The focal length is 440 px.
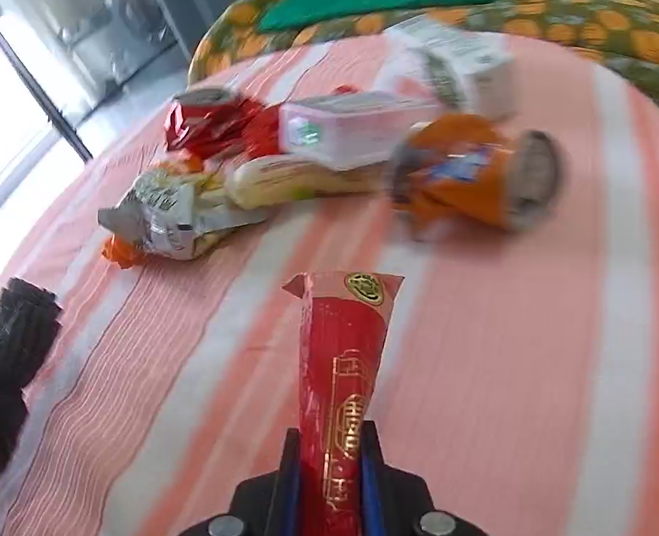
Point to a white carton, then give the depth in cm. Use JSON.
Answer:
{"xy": [457, 62], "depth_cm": 26.3}

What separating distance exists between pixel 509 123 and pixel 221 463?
27.7cm

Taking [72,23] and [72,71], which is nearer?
[72,23]

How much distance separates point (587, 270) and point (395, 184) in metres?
0.10

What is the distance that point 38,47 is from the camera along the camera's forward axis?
225.1cm

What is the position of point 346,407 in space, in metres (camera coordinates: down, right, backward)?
(0.035, 0.004, -0.106)

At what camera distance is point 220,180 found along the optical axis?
27.3 cm

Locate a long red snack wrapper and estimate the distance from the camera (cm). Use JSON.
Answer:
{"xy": [344, 381], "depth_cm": 10.9}

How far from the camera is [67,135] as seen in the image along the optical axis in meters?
1.39

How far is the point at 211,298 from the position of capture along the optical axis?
0.25m

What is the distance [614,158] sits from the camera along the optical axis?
9.01 inches

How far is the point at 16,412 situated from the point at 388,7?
0.57 metres

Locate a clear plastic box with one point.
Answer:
(347,126)

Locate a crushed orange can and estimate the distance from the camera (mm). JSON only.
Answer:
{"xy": [468, 172], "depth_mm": 189}

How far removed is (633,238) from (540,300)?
0.230 feet

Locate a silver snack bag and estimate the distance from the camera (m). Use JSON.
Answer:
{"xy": [163, 218], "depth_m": 0.232}

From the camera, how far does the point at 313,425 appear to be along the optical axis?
0.10m

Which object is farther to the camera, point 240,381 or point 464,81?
point 464,81

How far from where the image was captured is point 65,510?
0.18 m

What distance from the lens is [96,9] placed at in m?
2.13

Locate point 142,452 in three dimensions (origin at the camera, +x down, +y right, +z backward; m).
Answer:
(0.090, -0.095, -0.192)

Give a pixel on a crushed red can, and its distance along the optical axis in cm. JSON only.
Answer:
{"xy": [202, 118], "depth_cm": 31.1}
